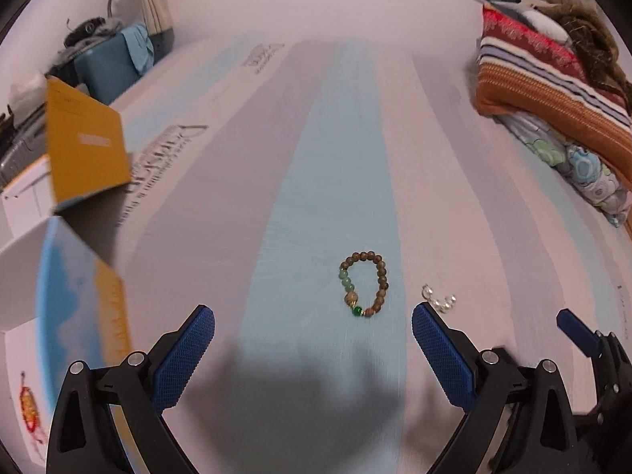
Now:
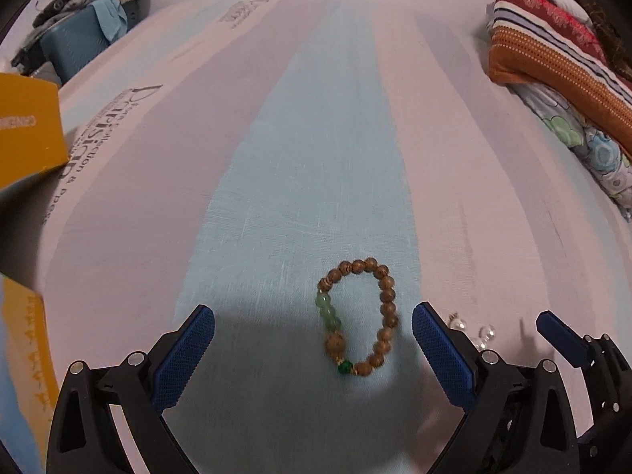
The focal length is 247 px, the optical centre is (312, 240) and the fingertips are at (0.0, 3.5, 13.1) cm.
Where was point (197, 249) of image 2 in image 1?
[263, 246]
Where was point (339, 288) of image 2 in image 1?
[353, 267]
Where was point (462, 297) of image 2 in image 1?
[431, 276]
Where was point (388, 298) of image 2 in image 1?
[382, 273]
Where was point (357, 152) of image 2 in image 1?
[364, 187]
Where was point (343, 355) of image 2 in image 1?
[356, 303]
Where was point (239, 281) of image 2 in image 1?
[292, 265]
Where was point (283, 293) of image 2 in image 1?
[319, 271]
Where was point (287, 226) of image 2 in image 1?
[321, 234]
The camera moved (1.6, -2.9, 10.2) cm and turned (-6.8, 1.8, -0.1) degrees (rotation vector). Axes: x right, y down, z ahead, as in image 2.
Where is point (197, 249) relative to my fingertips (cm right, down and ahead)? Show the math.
In image 1: (263, 246)
Lens distortion: too large to triangulate
Depth: about 14.6 cm
Right of the camera: about -7.4 cm
Down from the camera: about 0.5 cm
From the fingertips = (right, down, depth) - fingertips = (-7.4, 0.5, 14.6) - (0.0, 3.5, 13.1) = (-7.4, -3.0, 1.5) cm
Between the fingers? no
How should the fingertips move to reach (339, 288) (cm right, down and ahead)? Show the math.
In image 1: (353, 267)
Lens distortion: small
With the camera's turn undone = (353, 267) rotated by (6.8, -1.8, 0.1) degrees = (345, 238)
Parallax in y = 238 - 288 = -50 px
Pixels from centre = 238 - 240 = -2 px
Depth = (focal length * move down - pixels from centre * move ahead) / parallax = (247 * (-2.9) - (-2) * 10.2) / (-50) = (-716.3 - (-20.4)) / (-50) = -695.9 / (-50) = 13.9 cm
Right of the camera = (x - centre x) * depth / focal length = (339 - 312) * 13.9 / 247 = 1.5 cm
Down from the camera = (y - centre y) * depth / focal length = (288 - 240) * 13.9 / 247 = 2.7 cm
From the fingertips = (right, down, depth) - fingertips = (1.5, 2.7, 13.9) - (0.0, 3.5, 13.1) = (1.5, -0.8, 0.8) cm
Between the fingers? maybe
